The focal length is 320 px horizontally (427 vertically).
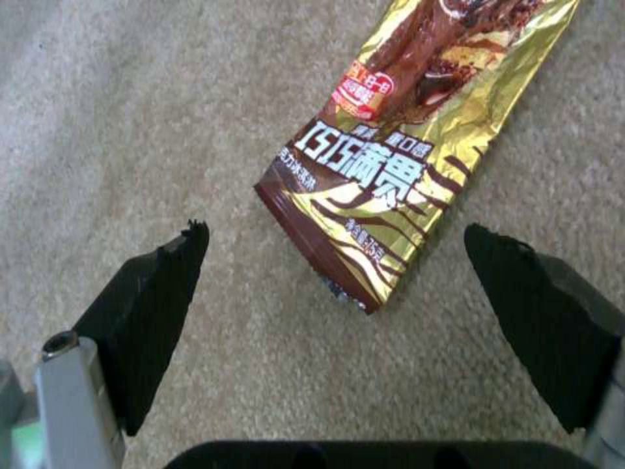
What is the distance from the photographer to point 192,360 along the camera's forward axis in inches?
6.25

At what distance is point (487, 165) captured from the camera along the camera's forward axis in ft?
0.431

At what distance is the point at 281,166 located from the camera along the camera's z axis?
0.495 ft

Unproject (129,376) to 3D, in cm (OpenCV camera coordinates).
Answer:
(-4.5, 2.6, 7.7)

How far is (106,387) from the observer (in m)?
0.072

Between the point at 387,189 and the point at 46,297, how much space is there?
0.224m

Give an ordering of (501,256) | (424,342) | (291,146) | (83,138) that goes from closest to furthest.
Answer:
(501,256) → (424,342) → (291,146) → (83,138)

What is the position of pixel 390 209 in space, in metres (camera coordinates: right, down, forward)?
(0.030, -0.008, 0.125)

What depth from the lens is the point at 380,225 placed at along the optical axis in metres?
0.125

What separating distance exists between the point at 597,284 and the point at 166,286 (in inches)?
5.68

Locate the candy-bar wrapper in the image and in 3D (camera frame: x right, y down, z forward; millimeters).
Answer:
(404, 142), at (38, -29, 133)

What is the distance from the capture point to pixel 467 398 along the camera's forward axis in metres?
0.116

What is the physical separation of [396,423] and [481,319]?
0.044 m

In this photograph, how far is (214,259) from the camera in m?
0.168

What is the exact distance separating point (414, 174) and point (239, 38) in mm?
135

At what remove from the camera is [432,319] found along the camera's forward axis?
0.126m

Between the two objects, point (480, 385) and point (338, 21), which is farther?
point (338, 21)

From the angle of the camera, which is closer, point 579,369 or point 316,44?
point 579,369
